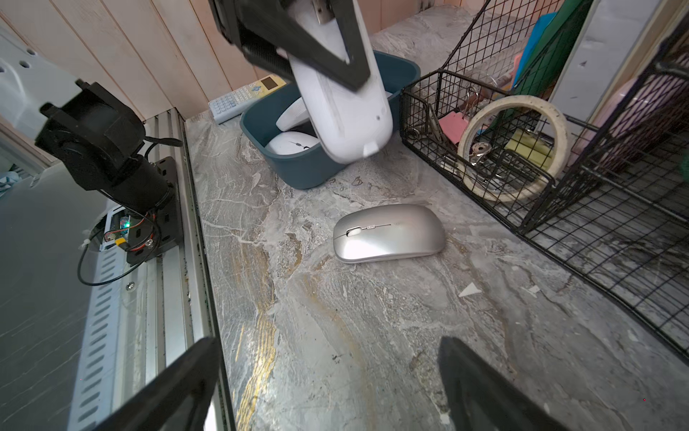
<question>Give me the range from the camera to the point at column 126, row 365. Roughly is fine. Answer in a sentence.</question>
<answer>From the lens, the point at column 126, row 365 is about 24 cm away.</answer>
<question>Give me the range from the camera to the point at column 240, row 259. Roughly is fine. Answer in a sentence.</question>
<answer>From the lens, the point at column 240, row 259 is about 29 cm away.</answer>
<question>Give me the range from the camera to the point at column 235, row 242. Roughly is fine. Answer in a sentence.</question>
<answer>From the lens, the point at column 235, row 242 is about 31 cm away.</answer>
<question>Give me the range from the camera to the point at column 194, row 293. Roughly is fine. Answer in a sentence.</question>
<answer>From the lens, the point at column 194, row 293 is about 27 cm away.</answer>
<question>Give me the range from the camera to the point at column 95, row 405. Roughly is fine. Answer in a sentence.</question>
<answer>From the lens, the point at column 95, row 405 is about 22 cm away.</answer>
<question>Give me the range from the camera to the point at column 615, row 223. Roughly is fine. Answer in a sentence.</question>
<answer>From the lens, the point at column 615, row 223 is about 22 cm away.</answer>
